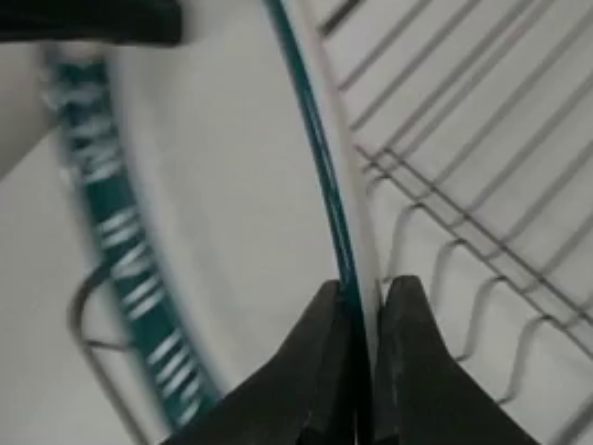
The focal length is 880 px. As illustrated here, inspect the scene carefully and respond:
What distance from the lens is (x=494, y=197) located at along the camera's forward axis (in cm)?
50.7

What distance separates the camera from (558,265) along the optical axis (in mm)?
470

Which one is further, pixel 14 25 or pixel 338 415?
pixel 14 25

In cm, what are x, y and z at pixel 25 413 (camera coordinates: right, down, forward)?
(-18.7, 13.2, 64.0)

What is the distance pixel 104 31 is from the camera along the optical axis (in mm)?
217

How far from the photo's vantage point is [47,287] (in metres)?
0.679

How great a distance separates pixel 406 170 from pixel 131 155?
1.069 feet

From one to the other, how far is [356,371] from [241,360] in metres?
0.117

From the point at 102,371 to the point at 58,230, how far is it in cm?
14.6

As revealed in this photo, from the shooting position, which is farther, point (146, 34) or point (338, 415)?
point (146, 34)

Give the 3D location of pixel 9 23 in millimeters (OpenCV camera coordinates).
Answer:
(-70, -49, 221)

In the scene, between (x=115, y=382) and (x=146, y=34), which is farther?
(x=115, y=382)

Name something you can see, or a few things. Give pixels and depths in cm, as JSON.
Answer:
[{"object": "plate", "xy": [203, 91], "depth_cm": 21.6}]

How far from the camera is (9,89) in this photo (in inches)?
29.78

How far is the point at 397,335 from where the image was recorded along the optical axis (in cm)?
11.3

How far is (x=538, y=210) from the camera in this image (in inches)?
19.19

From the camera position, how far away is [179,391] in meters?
0.232

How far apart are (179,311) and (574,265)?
11.54 inches
